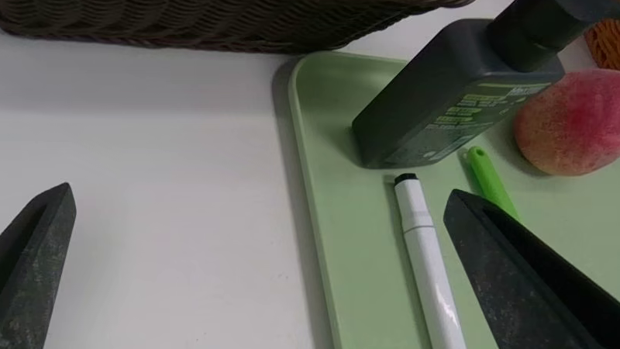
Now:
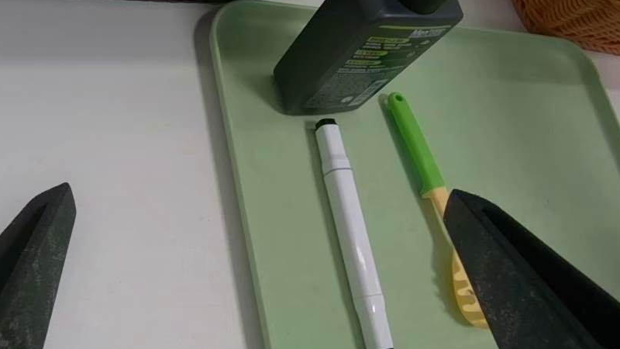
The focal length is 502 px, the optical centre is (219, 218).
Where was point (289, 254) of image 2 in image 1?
[369, 316]
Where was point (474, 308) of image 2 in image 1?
out of view
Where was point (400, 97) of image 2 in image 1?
[480, 151]
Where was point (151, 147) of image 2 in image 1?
[229, 199]
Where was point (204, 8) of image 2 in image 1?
[283, 59]
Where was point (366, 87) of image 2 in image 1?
[451, 142]
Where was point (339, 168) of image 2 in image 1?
[422, 226]
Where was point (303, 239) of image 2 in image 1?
[383, 299]
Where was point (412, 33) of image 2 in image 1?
[510, 91]
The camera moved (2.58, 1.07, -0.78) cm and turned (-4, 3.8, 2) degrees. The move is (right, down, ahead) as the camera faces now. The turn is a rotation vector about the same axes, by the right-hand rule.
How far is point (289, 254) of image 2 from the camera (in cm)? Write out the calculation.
Same point in image 1: (369, 316)
Lens distortion: small
Corrected for the turn = (369, 316) rotated by (4, -3.8, -2) degrees = (335, 274)
Disparity in x = 335 - 289 = 46 px
Pixels from centre = 335 - 219 = 116 px
Depth = (focal length · move right - pixels from centre · move ahead) / disparity = (502 · 2.58 - 116 · (-0.78)) / 46 = (1295.16 - (-90.48)) / 46 = 1385.64 / 46 = 30.1 cm
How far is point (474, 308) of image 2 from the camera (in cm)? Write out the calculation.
Same point in image 1: out of view, so can't triangulate
Depth ≈ 31.8 cm
